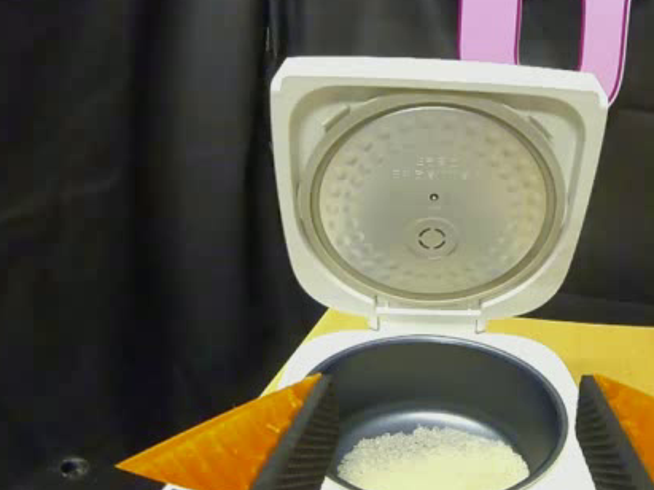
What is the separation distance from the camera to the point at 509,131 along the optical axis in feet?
0.999

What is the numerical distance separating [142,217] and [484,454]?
0.532 m

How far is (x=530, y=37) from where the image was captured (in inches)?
24.20

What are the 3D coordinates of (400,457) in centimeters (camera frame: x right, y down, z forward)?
(5.0, 21.0, 40.4)

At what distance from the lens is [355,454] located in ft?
1.346

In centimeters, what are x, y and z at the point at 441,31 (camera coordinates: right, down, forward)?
(15.8, -35.8, 67.4)

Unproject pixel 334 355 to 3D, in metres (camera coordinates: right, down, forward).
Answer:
(0.003, 0.099, 0.394)

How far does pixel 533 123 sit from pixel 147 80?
51.1 cm

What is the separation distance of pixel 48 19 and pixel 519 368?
61.5cm

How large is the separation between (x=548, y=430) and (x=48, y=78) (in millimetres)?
621

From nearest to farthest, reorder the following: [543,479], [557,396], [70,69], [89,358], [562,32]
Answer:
[543,479] < [557,396] < [70,69] < [562,32] < [89,358]

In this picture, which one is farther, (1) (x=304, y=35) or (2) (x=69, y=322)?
(1) (x=304, y=35)

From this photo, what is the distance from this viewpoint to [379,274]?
15.84 inches

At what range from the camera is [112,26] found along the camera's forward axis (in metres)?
0.531

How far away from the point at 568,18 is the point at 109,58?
0.614 meters

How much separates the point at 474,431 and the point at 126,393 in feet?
1.722

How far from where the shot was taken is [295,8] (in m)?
0.679

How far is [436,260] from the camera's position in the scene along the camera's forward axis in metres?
0.384

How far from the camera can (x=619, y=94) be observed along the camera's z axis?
22.86 inches

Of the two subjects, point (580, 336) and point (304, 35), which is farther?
point (304, 35)

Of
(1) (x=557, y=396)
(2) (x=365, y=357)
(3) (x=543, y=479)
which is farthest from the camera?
(2) (x=365, y=357)

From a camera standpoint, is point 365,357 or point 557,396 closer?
point 557,396

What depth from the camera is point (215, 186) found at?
73.3 centimetres
